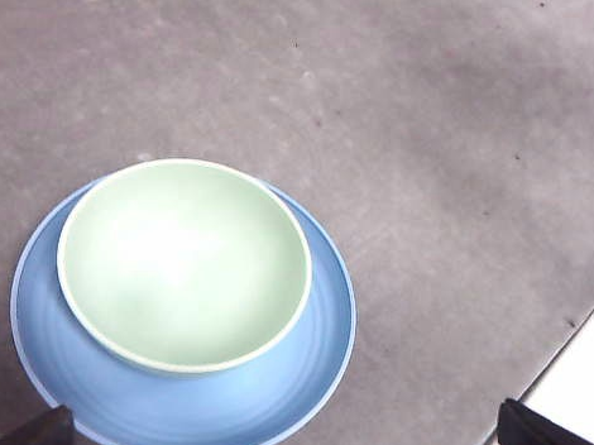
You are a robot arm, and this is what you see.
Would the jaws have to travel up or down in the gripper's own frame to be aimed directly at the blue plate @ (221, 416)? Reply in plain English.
In the gripper's own frame, the vertical direction toward the blue plate @ (221, 416) is down.
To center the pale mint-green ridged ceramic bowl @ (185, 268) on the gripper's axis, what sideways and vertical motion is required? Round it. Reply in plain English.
The alignment correction needed for the pale mint-green ridged ceramic bowl @ (185, 268) in the tool frame is 7 cm left and 5 cm down.
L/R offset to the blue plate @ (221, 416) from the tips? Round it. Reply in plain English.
Centering the tool tip on the blue plate calls for a sideways translation of 4 cm left.
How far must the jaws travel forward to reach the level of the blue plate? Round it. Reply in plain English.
In the gripper's forward direction, the gap from the tips to the blue plate measures 18 cm.
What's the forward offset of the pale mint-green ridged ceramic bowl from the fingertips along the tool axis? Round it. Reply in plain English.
Projected onto the approach axis, the distance from the fingertips to the pale mint-green ridged ceramic bowl comes to 25 cm.
